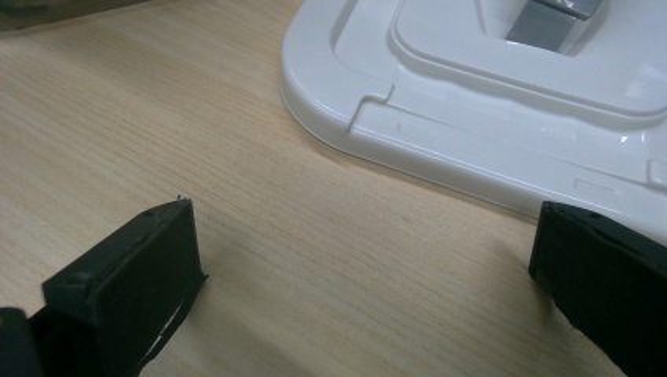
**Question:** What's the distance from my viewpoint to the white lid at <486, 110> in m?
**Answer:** Approximately 0.116 m.

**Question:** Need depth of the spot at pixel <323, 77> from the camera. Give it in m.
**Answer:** Approximately 0.112 m.

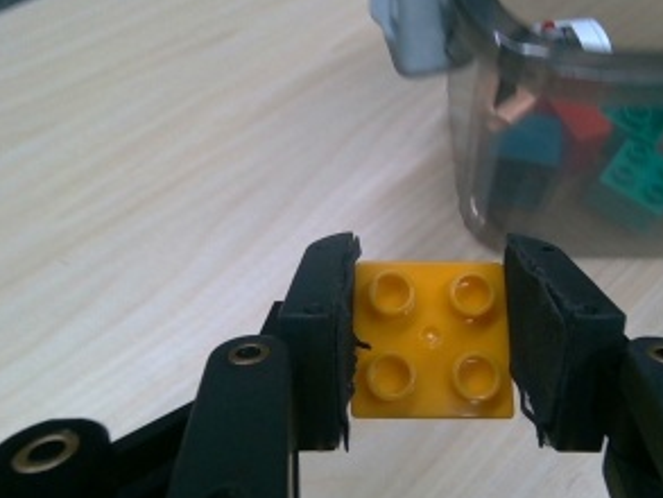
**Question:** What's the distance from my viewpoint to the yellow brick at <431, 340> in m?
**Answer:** Approximately 0.096 m.

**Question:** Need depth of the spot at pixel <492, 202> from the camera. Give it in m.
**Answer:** Approximately 0.194 m.

